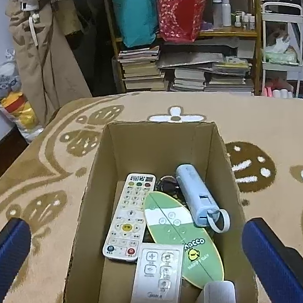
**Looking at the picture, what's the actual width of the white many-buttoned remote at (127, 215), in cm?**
It measures about 4.1 cm.

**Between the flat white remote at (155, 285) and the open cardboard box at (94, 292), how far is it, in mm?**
That's roughly 62 mm.

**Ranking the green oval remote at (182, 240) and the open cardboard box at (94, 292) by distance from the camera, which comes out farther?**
The green oval remote.

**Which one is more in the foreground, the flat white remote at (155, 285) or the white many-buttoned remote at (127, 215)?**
The flat white remote is closer to the camera.

